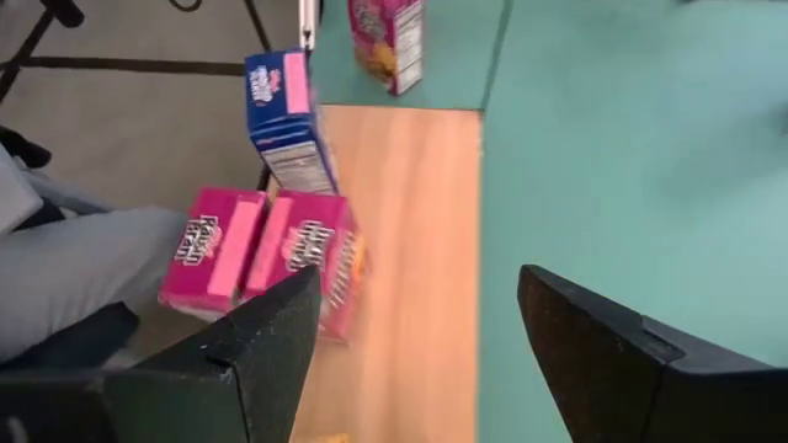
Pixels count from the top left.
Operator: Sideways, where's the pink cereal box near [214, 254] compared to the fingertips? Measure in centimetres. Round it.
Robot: 11 centimetres to the left to line up with the pink cereal box near [214, 254].
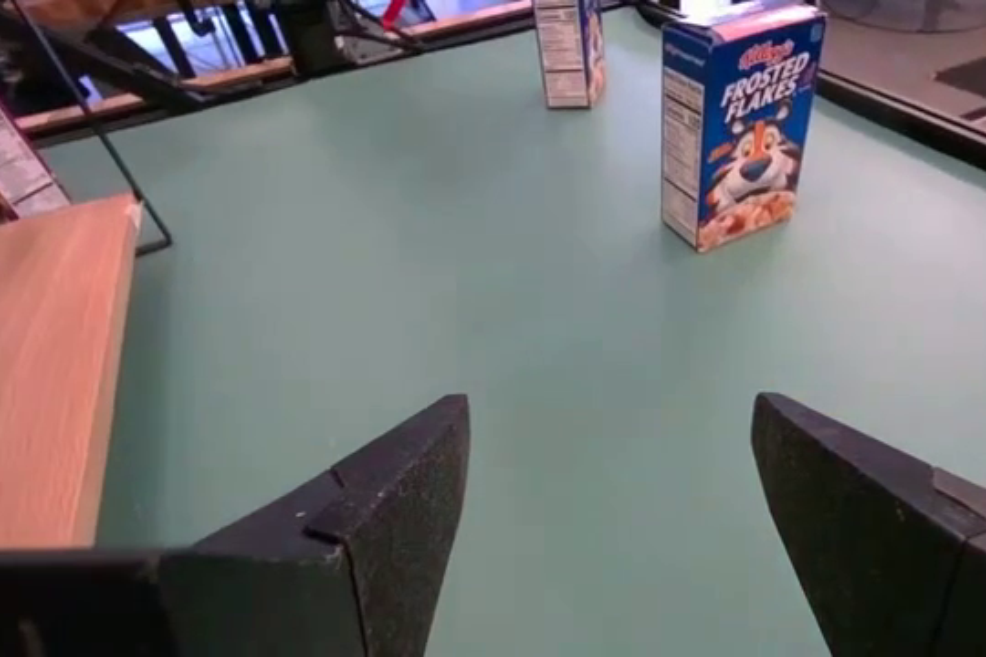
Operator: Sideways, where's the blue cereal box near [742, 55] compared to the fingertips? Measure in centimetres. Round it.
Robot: 7 centimetres to the right to line up with the blue cereal box near [742, 55].
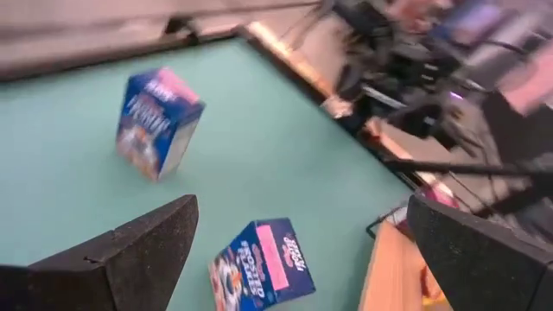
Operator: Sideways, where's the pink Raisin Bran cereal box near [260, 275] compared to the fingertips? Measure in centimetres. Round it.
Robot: 3 centimetres to the left to line up with the pink Raisin Bran cereal box near [260, 275].
